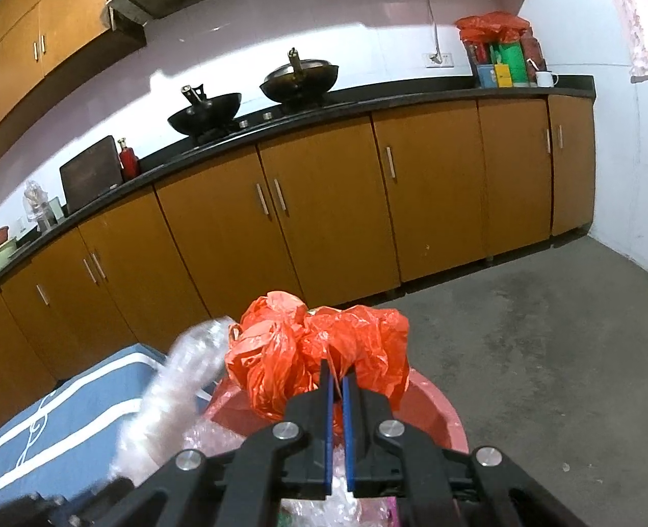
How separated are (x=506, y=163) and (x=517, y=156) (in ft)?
0.225

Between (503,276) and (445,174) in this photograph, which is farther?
(503,276)

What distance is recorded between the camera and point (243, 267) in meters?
1.091

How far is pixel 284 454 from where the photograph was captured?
0.226 ft

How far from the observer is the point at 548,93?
0.901 metres

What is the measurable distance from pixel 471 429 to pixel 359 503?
1.950ft

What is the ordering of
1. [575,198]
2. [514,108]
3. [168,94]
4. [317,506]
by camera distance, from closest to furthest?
[317,506]
[514,108]
[575,198]
[168,94]

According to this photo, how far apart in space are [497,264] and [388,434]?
4.613ft

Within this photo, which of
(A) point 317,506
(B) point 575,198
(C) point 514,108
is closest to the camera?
(A) point 317,506

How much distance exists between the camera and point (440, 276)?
4.183 feet

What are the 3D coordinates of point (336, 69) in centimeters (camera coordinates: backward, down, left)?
(-105.2, -75.7, -4.1)

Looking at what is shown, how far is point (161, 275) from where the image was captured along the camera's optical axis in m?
1.056

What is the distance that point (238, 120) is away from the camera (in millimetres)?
1229

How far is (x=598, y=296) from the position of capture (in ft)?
2.867

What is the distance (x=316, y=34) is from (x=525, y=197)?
4.007 feet

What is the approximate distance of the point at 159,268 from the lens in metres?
1.044

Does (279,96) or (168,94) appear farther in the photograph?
(168,94)

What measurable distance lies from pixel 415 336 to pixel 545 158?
0.934 meters

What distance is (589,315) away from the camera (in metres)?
0.822

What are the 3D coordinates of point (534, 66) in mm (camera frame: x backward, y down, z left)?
(-1041, -1001, -998)

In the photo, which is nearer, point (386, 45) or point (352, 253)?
point (352, 253)

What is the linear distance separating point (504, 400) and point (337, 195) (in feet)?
2.675

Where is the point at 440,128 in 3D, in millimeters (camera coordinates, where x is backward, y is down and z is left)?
(-961, -474, -395)
